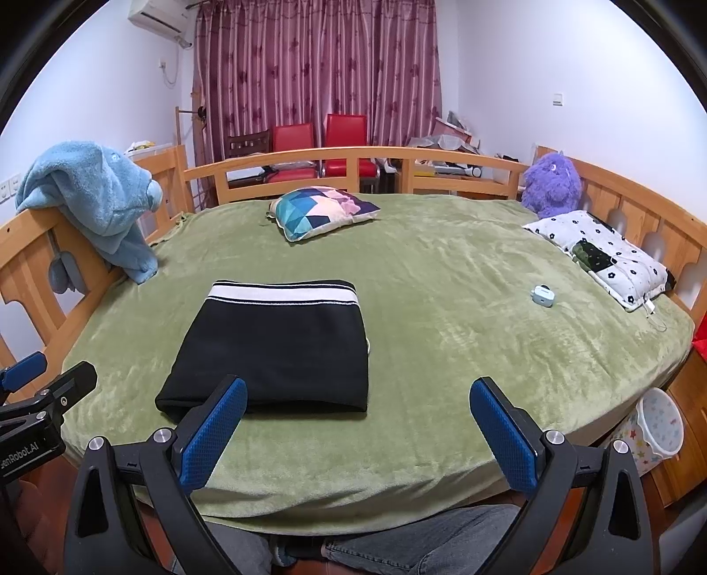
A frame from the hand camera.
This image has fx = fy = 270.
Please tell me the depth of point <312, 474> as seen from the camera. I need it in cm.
roughly 29.4cm
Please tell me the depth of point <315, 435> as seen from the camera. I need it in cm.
roughly 33.4cm
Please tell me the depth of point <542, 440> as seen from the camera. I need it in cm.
roughly 6.9cm
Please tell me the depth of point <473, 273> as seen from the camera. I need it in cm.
roughly 69.0cm
